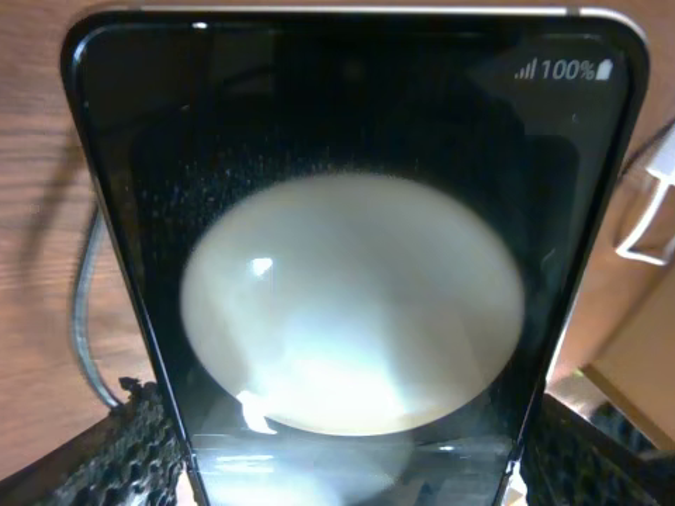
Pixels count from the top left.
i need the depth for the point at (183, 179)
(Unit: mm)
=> ~65 millimetres
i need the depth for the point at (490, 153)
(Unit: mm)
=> ~61 millimetres
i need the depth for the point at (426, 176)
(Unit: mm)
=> ~64 millimetres
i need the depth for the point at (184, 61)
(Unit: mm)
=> ~58 millimetres
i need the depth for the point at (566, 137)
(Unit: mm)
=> ~60 millimetres
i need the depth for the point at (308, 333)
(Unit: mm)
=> ~77 millimetres
